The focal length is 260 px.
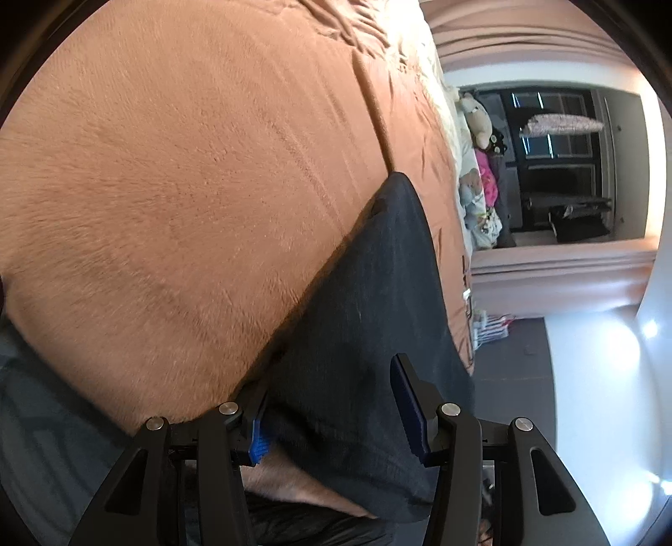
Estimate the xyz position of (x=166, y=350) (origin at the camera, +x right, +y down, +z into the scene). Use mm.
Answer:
(-54, 19, 66)

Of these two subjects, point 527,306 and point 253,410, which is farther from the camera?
point 527,306

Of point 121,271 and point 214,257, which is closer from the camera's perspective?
point 121,271

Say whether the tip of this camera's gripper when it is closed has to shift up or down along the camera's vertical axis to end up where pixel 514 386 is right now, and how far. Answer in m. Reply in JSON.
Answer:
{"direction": "down", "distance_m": 0.699}

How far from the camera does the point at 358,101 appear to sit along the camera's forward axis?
0.226 metres

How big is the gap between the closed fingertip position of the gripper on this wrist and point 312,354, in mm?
25

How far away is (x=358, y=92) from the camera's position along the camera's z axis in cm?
23.2

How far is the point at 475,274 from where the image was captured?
5.517 ft

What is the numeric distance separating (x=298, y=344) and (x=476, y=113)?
1696 millimetres

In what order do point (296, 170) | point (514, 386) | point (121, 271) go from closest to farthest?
point (121, 271)
point (296, 170)
point (514, 386)

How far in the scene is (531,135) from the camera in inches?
48.85

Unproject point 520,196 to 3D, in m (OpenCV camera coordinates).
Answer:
(1.772, -0.901, 1.954)

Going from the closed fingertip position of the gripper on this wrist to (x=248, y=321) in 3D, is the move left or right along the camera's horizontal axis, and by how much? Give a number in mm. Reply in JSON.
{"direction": "left", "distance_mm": 35}

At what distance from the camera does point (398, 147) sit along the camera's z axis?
1.118 feet

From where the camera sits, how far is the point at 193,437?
0.197 ft

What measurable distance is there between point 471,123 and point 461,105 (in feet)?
0.431

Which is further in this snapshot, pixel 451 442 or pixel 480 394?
pixel 480 394

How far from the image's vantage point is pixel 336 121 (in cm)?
17.8

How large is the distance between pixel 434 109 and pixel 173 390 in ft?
3.356

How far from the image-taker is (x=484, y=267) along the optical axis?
161.7cm

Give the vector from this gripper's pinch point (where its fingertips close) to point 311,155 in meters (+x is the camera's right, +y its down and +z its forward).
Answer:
(-0.016, -0.116, 0.013)

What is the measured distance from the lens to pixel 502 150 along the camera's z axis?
5.317ft

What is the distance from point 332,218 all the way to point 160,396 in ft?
0.444

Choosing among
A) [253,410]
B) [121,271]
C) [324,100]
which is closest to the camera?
[121,271]

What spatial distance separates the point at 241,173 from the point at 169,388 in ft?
0.287

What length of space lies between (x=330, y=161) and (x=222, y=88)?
0.095m

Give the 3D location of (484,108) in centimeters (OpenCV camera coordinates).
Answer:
(97.5, -120.8, 120.8)
